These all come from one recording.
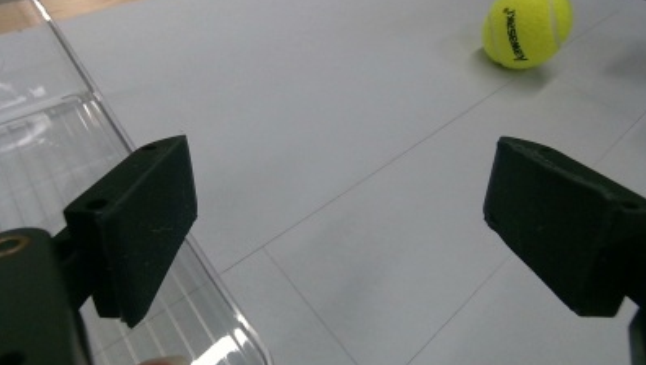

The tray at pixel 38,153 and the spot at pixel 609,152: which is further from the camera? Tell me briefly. Looks like the spot at pixel 609,152.
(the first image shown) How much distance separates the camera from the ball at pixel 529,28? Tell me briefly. About 0.279 m from the camera.
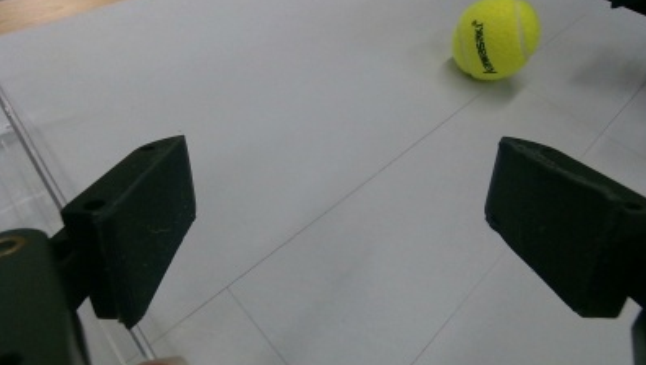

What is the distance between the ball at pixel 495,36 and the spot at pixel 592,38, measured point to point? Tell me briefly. 0.204 m
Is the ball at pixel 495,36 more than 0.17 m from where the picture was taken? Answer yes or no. Yes
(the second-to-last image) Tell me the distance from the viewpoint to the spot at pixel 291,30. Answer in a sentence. I'd say 0.331 m.
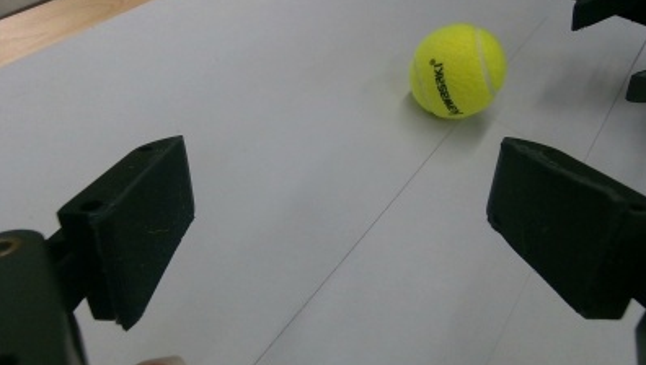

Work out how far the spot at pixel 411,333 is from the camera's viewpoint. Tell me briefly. Looks like 0.186 m.
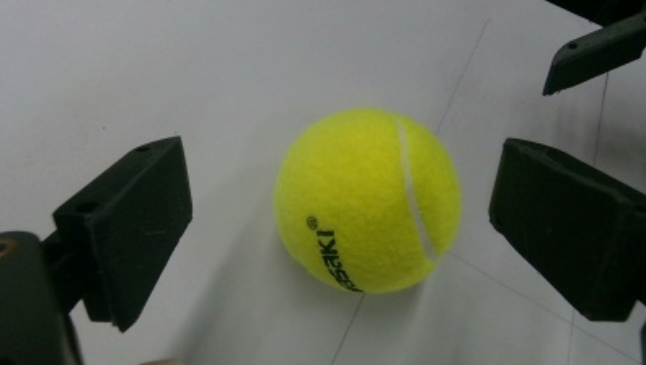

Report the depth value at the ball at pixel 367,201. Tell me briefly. Approximately 0.100 m.
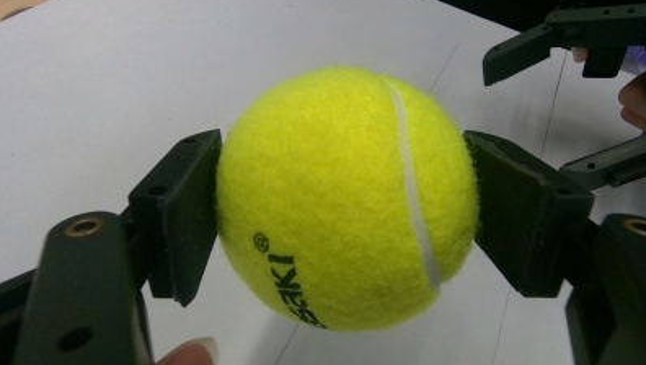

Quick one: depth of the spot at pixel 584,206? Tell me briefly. 0.074 m or so.
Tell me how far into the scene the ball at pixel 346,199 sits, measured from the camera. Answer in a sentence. It's roughly 0.074 m from the lens.
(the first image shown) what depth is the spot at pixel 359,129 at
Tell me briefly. Depth: 0.254 m.
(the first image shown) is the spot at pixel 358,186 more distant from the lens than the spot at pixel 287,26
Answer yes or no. No
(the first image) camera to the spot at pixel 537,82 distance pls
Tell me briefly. Depth: 0.315 m.
